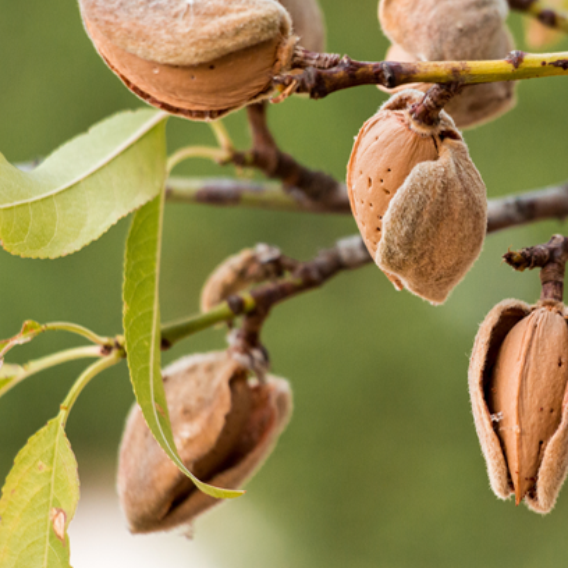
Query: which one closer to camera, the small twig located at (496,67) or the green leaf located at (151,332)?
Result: small twig
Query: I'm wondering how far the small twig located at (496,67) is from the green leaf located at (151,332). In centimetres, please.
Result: 9.2
